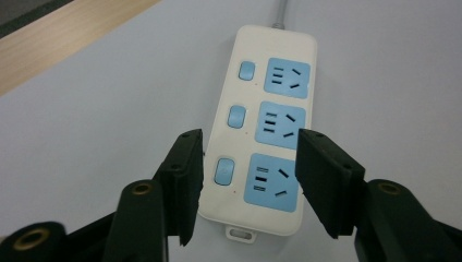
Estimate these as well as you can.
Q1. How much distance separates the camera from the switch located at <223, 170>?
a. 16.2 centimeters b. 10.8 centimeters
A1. a. 16.2 centimeters

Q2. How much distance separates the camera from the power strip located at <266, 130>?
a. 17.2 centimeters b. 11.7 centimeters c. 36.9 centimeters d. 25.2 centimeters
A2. a. 17.2 centimeters

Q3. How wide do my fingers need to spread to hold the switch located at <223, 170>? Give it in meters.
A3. 0.012 meters.

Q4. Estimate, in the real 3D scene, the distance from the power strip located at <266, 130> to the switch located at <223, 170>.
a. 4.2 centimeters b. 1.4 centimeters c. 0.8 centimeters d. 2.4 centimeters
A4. a. 4.2 centimeters

